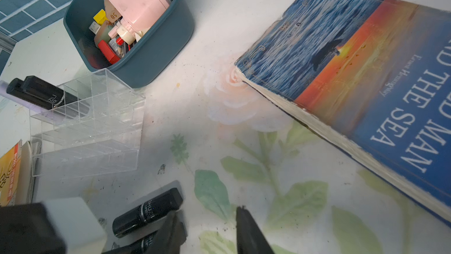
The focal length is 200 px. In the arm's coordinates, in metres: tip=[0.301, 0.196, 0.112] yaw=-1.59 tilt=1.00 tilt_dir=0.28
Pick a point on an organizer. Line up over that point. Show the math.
Organizer: pixel (138, 67)
Spot straight below the gripper: (251, 216)
Error right in the picture ≈ -0.122 m
Error up in the picture ≈ 0.161 m
Picture right, in the arm's axes = (cos(yaw), sin(yaw)) = (cos(-1.59), sin(-1.59)) = (-0.019, -1.000)
Picture up, in the arm's axes = (-sin(yaw), cos(yaw)) = (1.000, -0.019)
Move = error right * picture right + error up * picture up = -0.122 * (-0.019, -1.000) + 0.161 * (1.000, -0.019) = (0.163, 0.119) m
Target = tip + move = (0.301, 0.196) + (0.163, 0.119) = (0.464, 0.315) m
Length of the move = sqrt(0.163^2 + 0.119^2) = 0.202 m
Lined up before the move (within 0.02 m)? 0.202 >= 0.02, so no
